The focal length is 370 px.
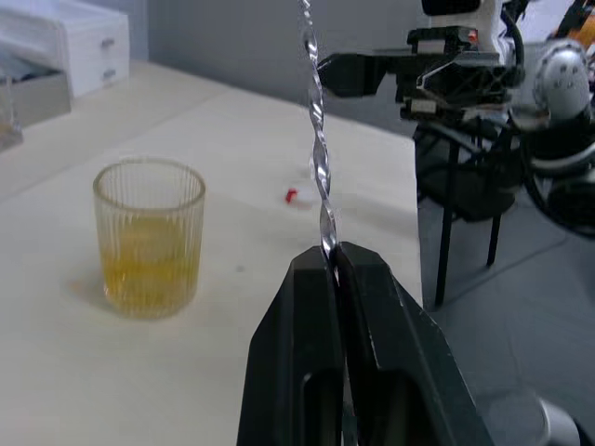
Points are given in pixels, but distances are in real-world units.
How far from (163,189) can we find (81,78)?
15.94 inches

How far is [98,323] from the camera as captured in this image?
0.829 feet

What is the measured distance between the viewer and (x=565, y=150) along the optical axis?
316 mm

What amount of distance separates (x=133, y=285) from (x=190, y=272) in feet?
0.126

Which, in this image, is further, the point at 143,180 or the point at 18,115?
the point at 18,115

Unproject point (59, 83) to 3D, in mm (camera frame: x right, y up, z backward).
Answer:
(-314, 177, -478)

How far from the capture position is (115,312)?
0.865 ft

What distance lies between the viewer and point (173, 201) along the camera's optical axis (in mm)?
274

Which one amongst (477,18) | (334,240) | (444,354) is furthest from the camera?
(477,18)

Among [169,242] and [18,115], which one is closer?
[169,242]

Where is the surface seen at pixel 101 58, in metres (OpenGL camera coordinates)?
(-0.306, 0.249, -0.568)

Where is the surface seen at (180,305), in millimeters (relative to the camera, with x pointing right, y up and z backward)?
(-88, -65, -274)

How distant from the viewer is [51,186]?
36.9cm

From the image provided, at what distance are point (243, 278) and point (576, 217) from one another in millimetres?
313

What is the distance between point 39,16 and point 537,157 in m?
0.638

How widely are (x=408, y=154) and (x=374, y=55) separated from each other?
16.85 inches

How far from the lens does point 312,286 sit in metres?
0.071

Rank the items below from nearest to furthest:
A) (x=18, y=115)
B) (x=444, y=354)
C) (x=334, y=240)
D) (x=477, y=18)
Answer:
(x=444, y=354), (x=334, y=240), (x=477, y=18), (x=18, y=115)

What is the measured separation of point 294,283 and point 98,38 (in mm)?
629

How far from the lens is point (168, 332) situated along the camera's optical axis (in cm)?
26.0

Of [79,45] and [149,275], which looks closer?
[149,275]

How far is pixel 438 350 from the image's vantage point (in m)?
0.062

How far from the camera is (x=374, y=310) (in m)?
0.065
